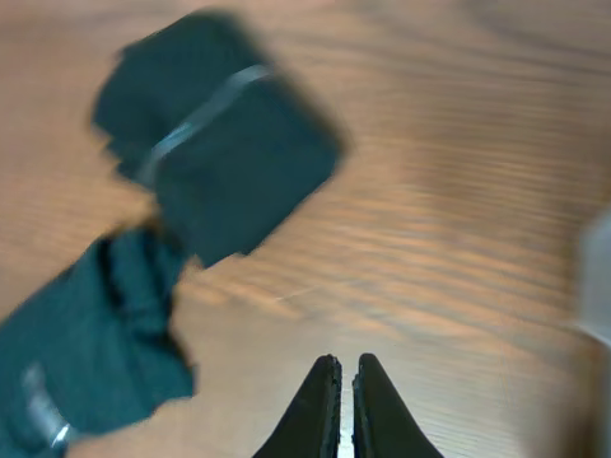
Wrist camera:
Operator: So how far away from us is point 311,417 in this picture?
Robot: 2.7 in
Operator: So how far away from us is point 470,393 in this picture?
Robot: 10.3 in
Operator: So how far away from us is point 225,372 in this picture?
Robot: 12.3 in
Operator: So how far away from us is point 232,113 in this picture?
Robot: 11.6 in
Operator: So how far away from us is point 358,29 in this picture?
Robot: 12.7 in
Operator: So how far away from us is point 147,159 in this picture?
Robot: 11.9 in
